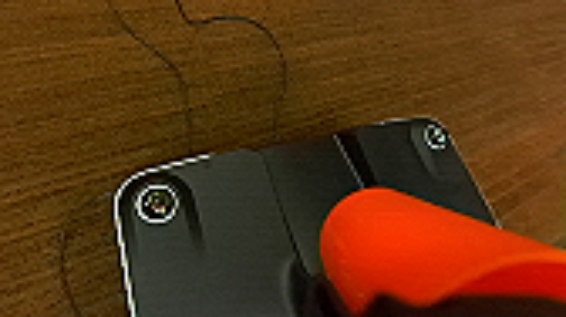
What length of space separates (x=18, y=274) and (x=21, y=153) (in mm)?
264

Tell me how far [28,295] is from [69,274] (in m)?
0.128

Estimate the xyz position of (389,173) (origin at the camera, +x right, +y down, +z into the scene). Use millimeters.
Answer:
(199, 28, 574)

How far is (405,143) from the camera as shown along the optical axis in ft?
2.040

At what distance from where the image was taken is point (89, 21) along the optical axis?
75.9 cm

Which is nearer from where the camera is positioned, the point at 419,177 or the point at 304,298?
the point at 304,298

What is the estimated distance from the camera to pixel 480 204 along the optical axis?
2.021ft

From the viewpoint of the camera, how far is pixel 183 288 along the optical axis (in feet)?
1.351

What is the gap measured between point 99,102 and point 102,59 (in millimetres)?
139

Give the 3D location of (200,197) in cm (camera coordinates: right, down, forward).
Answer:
(-12.4, 5.8, 46.0)

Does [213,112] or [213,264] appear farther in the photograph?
[213,112]

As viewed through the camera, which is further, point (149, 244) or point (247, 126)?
point (247, 126)

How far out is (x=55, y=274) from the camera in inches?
20.65

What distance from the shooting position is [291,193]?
0.547 meters

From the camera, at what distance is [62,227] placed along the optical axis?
54.4 cm

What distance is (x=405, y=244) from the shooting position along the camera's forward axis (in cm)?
11.6

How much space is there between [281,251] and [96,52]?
2.362 ft

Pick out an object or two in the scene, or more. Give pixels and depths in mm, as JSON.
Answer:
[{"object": "orange-red bowl", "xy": [422, 247], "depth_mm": 109}]
